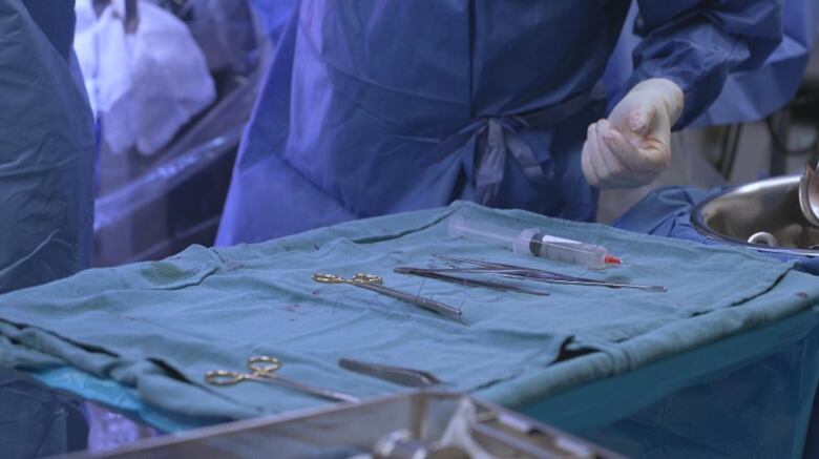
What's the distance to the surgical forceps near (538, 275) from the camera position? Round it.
1.4 m

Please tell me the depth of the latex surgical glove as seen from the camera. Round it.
1.6 m

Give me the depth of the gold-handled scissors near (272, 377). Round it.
1.1 m

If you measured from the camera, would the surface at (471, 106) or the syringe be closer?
the syringe

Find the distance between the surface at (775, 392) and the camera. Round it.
1.4 m

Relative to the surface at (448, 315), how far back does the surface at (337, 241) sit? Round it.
0.2 m

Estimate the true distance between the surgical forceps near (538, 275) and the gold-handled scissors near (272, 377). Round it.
0.3 m

